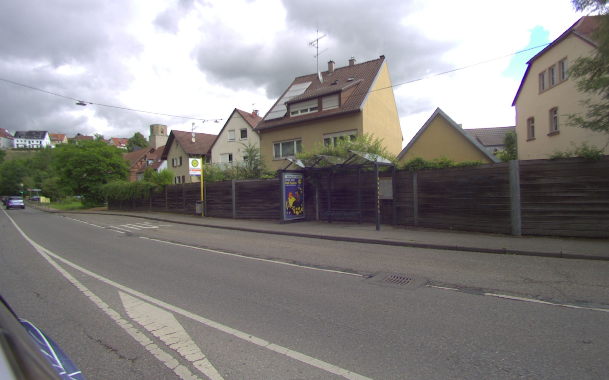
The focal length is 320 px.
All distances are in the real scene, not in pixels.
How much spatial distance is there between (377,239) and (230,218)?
32.4 ft

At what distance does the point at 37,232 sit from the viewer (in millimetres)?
15844

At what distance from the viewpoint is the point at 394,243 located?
28.4 feet

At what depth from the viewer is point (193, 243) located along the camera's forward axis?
1093 cm

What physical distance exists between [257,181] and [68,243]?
8.04 meters

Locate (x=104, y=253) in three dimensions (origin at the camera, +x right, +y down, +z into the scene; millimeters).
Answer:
(-5649, 1824, 9138)

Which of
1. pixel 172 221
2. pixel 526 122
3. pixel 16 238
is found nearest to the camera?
pixel 16 238

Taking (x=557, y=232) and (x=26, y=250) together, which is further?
(x=26, y=250)

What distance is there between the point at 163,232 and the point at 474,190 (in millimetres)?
12411

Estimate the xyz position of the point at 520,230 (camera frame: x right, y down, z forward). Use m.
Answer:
(6.05, 1.12, 8.70)

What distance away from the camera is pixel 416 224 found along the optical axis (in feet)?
36.7

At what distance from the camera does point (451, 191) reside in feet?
33.4

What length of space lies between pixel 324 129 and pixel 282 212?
9.88 metres

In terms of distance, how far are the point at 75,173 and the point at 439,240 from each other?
34.2 metres

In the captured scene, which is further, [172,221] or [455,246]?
[172,221]

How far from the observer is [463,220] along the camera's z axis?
9.89 metres

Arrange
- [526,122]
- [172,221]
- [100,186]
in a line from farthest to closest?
1. [100,186]
2. [526,122]
3. [172,221]

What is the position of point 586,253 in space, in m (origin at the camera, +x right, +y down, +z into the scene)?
(5.82, 1.27, 6.42)

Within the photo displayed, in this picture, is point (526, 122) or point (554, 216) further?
point (526, 122)

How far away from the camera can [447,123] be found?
18.9m

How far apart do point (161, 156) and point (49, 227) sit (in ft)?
122

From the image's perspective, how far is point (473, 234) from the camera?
9.33 m

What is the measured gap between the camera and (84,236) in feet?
44.6
